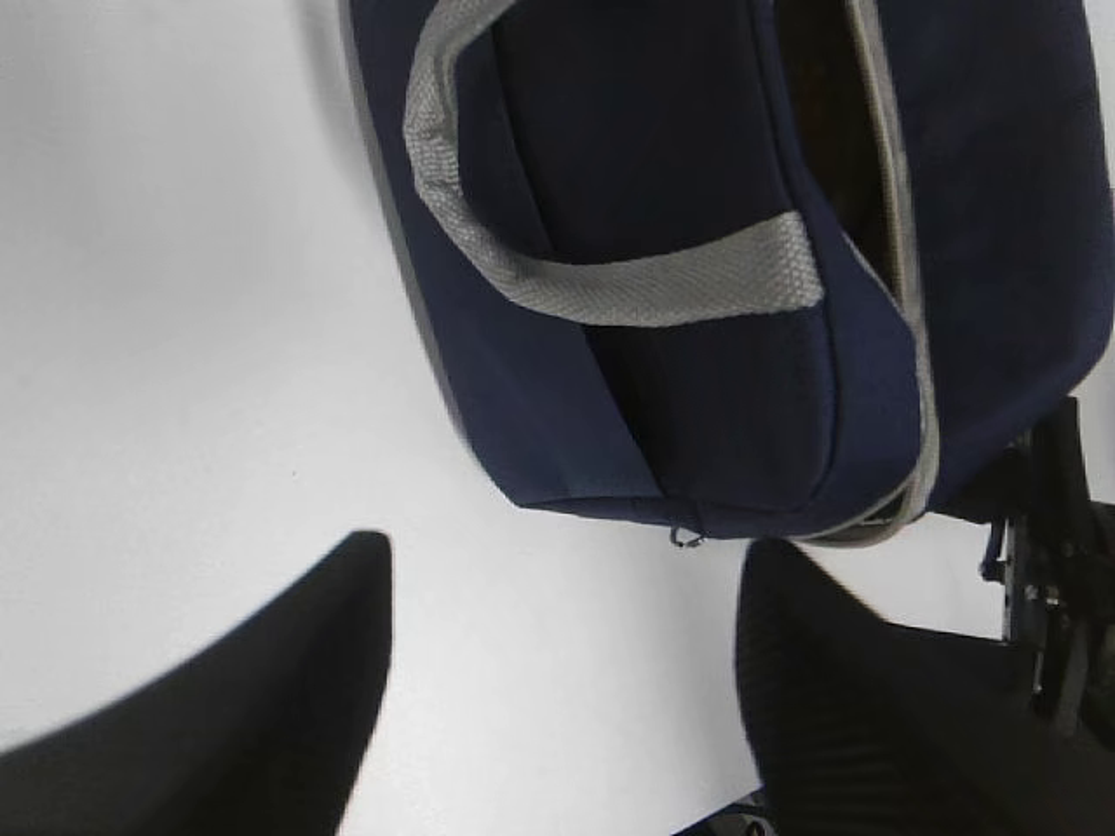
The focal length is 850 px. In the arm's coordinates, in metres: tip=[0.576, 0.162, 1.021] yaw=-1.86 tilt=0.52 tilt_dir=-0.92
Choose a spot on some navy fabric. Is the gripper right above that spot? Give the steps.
Navy fabric: at (1000, 114)
Where the gripper would land: (371, 491)
Gap right in the picture ~ 0.129 m
Gap up in the picture ~ 0.105 m
Picture right, in the arm's axes = (cos(yaw), sin(yaw)) = (cos(-1.86), sin(-1.86)) = (-0.285, -0.958)
Picture up, in the arm's axes = (-sin(yaw), cos(yaw)) = (0.958, -0.285)
Move = gap right * picture right + gap up * picture up = 0.129 * (-0.285, -0.958) + 0.105 * (0.958, -0.285) = (0.064, -0.154) m
Goal = tip + move = (0.576, 0.162) + (0.064, -0.154) = (0.640, 0.008) m
Length of the move = sqrt(0.064**2 + (-0.154)**2) = 0.167 m
Lined up (within 0.02 m)? 0.167 >= 0.02, so no
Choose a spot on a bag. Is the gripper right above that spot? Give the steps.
Bag: at (760, 262)
Where the gripper would land: (371, 491)
Gap right in the picture ~ 0.045 m
Gap up in the picture ~ 0.057 m
Picture right, in the arm's axes = (cos(yaw), sin(yaw)) = (cos(-1.86), sin(-1.86)) = (-0.285, -0.958)
Picture up, in the arm's axes = (-sin(yaw), cos(yaw)) = (0.958, -0.285)
Move = gap right * picture right + gap up * picture up = 0.045 * (-0.285, -0.958) + 0.057 * (0.958, -0.285) = (0.042, -0.059) m
Goal = tip + move = (0.576, 0.162) + (0.042, -0.059) = (0.618, 0.103) m
Length of the move = sqrt(0.042**2 + (-0.059)**2) = 0.072 m
Lined up (within 0.02 m)? 0.072 >= 0.02, so no
